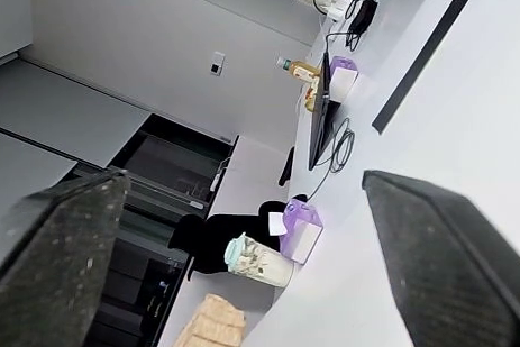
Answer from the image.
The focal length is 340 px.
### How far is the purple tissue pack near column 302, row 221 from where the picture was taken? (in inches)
~27.7 in

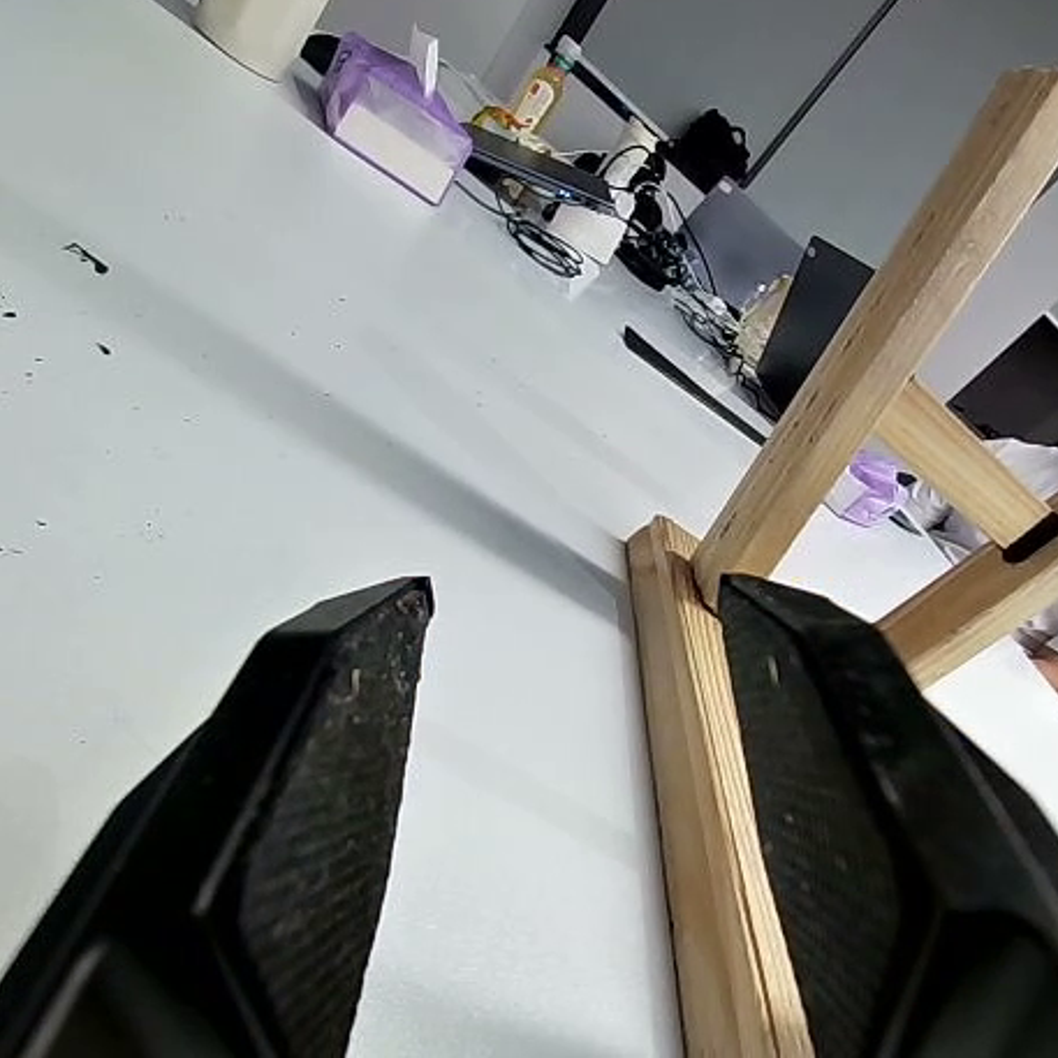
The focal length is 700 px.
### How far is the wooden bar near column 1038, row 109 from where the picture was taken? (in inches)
~8.6 in

